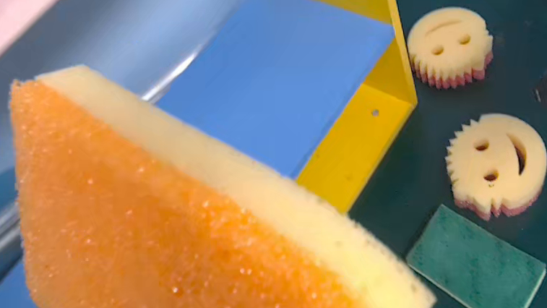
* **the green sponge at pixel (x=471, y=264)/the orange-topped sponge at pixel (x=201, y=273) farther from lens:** The green sponge.
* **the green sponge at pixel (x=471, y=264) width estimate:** 0.068 m.
